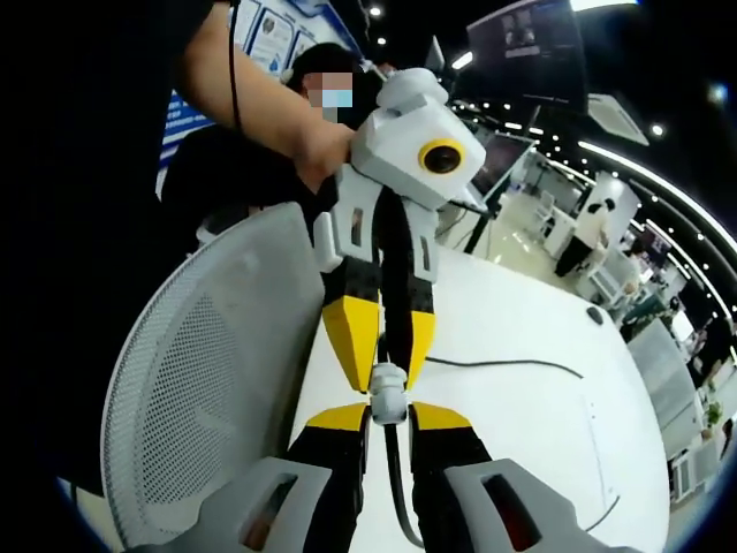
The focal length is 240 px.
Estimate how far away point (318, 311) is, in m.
0.390
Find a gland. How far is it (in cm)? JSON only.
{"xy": [388, 395], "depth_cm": 11.3}
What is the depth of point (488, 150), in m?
0.675
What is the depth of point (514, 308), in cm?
54.6
